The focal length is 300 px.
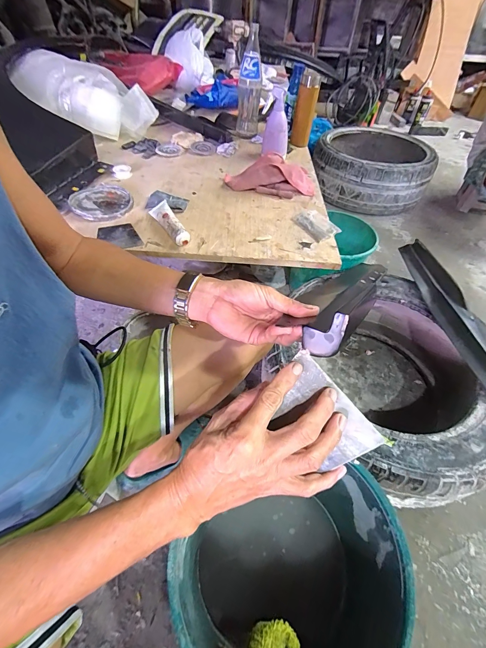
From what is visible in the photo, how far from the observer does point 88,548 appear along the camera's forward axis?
24.3cm

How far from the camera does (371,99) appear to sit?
215.7 centimetres

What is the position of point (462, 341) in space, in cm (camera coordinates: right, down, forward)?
(53.3, 4.2, 72.2)

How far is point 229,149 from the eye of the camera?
3.325ft

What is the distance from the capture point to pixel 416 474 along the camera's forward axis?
0.54 metres

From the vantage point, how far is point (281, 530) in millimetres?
566

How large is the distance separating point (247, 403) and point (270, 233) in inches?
21.81

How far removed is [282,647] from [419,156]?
2.14 meters

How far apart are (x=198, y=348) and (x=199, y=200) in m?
0.49

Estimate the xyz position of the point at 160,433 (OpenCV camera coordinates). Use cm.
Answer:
(-15.0, 20.0, 54.1)

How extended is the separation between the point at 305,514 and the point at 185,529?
417 mm

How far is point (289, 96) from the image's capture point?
1044mm

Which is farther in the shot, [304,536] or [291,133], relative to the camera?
[291,133]

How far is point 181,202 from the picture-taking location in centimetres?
78.9

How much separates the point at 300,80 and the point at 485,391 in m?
1.06

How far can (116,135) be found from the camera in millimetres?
1007

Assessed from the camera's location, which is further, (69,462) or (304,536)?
(304,536)

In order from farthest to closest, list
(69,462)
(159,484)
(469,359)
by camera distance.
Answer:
1. (469,359)
2. (69,462)
3. (159,484)

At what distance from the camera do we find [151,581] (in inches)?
23.35

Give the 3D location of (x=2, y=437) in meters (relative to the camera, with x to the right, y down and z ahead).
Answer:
(-0.258, 0.122, 0.319)

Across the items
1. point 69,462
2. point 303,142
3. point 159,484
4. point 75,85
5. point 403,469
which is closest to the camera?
point 159,484

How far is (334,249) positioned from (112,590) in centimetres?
85.6

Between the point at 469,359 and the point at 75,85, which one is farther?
the point at 75,85
